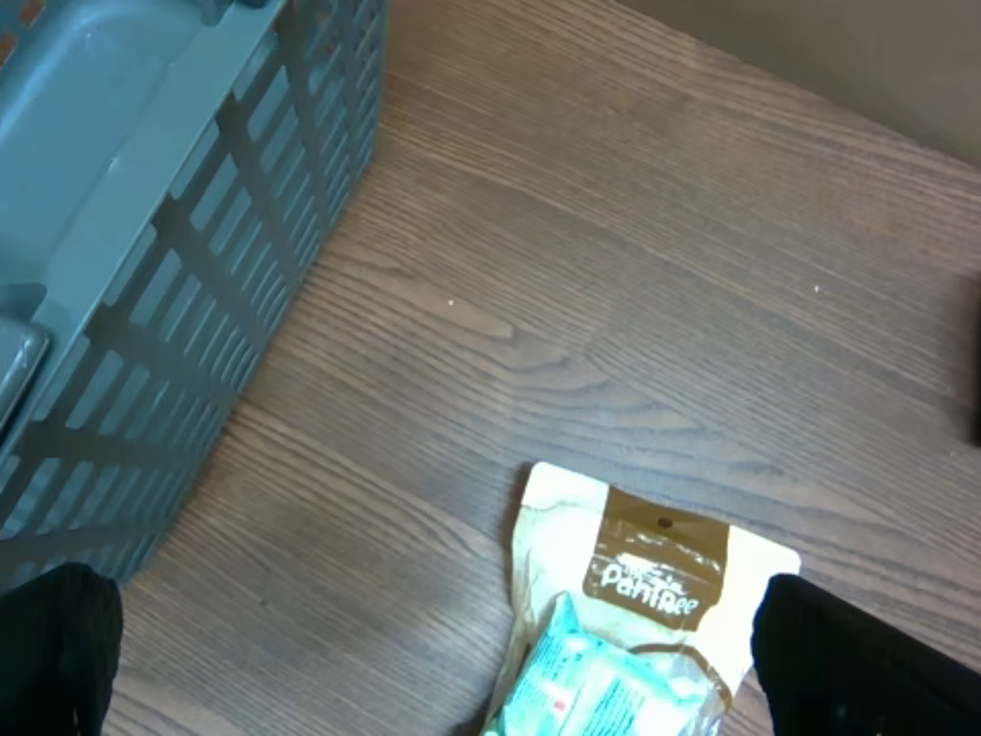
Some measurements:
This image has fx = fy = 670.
Prompt: Compute the depth of the grey plastic basket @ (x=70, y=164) in camera coordinates. Report lengths in centimetres. A rough figure will do. Just the number.
Response: 43

Prompt: how much to move the arm left or right and up or down so it lines up with the grey plastic basket
Report lengths in centimetres. A rough figure will do. Just the number. Use signs: + is left and up.
Response: (23, 0)

Prompt: What is the projected distance from the fingertips to the beige snack pouch along the approach direction (centimetres)? A rough figure will do. Just the number.
Response: 20

Prompt: Could you work out how far sideways the hand has to go to line up with the beige snack pouch (centimetres)? A rough figure will do. Just the number. Count left as positive.
Response: -11

